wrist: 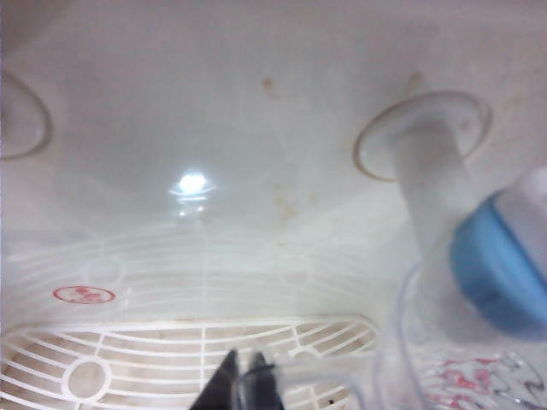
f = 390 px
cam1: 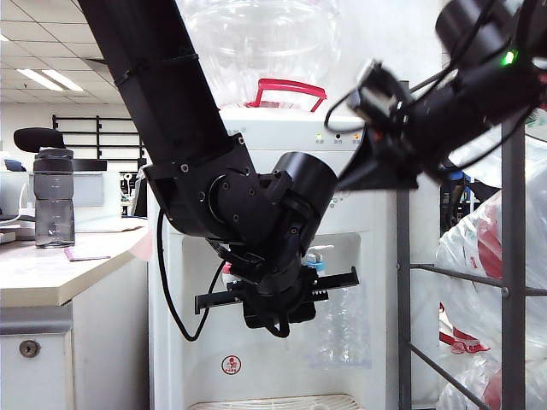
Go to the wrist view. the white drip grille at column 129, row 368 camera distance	21.9 centimetres.
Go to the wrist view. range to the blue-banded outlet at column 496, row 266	6.1 centimetres.
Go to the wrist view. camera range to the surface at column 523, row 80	8.7 centimetres.
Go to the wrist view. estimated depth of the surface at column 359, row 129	9.6 centimetres.
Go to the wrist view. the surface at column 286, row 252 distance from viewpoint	15.9 centimetres.
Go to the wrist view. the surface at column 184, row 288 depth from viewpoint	18.5 centimetres.
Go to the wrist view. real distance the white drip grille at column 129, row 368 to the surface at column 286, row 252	12.8 centimetres.
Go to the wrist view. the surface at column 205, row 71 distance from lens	7.7 centimetres.
